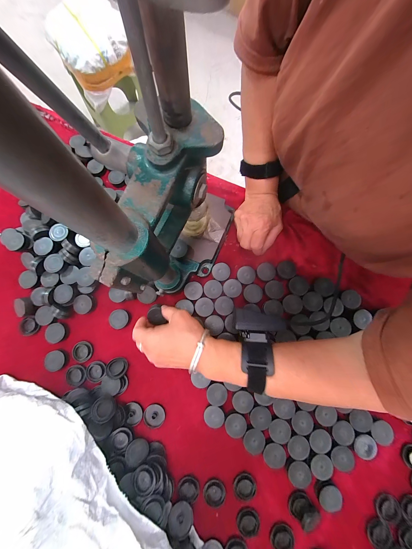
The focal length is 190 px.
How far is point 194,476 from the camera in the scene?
289mm

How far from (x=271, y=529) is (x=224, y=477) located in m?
0.088

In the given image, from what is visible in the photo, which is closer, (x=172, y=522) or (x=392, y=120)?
(x=392, y=120)

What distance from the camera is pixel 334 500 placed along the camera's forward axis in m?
0.265

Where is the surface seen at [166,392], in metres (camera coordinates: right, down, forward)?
(-0.065, 0.196, 0.314)

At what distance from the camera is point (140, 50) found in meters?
0.091

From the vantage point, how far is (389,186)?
0.548 ft

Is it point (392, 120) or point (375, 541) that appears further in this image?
point (375, 541)

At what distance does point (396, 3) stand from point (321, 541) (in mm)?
561

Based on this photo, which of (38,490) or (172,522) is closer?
(38,490)

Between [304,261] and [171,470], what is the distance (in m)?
0.403

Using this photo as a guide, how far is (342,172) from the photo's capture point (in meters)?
0.190

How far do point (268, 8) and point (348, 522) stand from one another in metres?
0.619

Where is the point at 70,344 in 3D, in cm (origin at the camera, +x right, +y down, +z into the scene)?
(-23.1, 12.0, 32.3)

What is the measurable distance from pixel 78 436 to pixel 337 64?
486 millimetres

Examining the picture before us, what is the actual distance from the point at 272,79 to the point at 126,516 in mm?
579

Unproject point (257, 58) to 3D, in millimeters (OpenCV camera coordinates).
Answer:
(60, -249, 218)

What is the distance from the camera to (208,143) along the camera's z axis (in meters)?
0.146

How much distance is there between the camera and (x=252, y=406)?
0.293 metres

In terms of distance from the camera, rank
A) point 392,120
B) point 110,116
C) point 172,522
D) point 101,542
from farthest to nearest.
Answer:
point 110,116 > point 172,522 > point 101,542 > point 392,120

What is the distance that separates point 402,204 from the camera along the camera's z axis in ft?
0.545

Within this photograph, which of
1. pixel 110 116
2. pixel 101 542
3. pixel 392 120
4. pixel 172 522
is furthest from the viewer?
pixel 110 116

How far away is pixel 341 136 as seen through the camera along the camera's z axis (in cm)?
17.5
